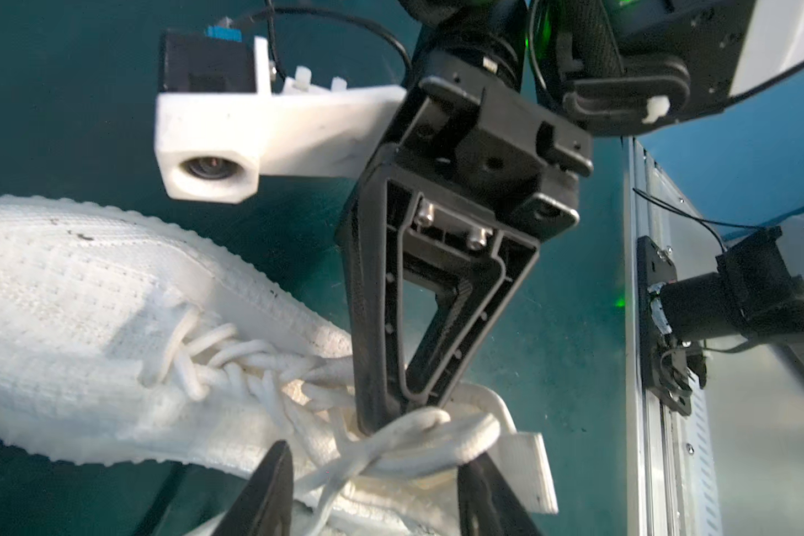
To tow the shoe at (78,325) farther from the laced tongue at (409,458), which way should the robot drag it, left or right?
a. right
b. left
b
If the aim is to nudge the shoe at (78,325) so it ends up further from the laced tongue at (409,458), should the gripper contact the shoe at (78,325) on its right or left side from the camera's perspective?
a. left
b. right
b
